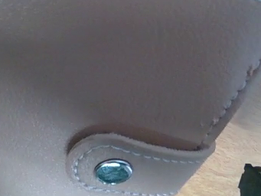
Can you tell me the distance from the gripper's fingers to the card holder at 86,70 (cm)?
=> 4.7 centimetres
